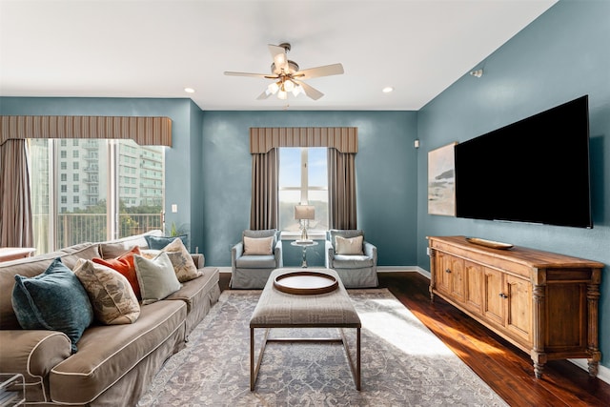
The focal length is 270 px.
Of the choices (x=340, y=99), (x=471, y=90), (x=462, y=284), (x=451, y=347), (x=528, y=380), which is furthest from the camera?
(x=340, y=99)

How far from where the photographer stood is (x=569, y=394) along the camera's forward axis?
1.76 m

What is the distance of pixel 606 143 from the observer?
1896mm

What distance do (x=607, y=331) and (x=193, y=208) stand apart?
4.65 meters

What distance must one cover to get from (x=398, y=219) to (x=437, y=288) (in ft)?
5.55

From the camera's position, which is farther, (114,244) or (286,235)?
(286,235)

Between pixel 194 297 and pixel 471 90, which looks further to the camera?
pixel 471 90

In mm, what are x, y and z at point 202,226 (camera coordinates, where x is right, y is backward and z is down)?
(-1783, -4742, 398)

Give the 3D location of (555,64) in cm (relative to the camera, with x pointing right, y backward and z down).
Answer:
(206, -225, -115)

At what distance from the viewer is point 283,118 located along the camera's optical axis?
4.77 metres

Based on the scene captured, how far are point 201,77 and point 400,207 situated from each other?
372 centimetres

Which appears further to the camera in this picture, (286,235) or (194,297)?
(286,235)

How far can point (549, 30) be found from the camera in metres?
2.29

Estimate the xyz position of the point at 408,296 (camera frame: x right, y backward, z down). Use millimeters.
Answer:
(1354, -3568, 1223)

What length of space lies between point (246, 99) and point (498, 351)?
14.1 ft

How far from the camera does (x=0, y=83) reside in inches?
146

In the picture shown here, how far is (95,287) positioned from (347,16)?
2.86 metres

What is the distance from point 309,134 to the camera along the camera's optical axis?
15.4 ft

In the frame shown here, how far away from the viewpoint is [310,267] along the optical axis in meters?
4.80

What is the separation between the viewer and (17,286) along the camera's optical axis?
58.0 inches

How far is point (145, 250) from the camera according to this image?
9.26 feet

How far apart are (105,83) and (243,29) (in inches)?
95.6

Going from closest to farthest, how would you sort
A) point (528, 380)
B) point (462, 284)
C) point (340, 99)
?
point (528, 380)
point (462, 284)
point (340, 99)
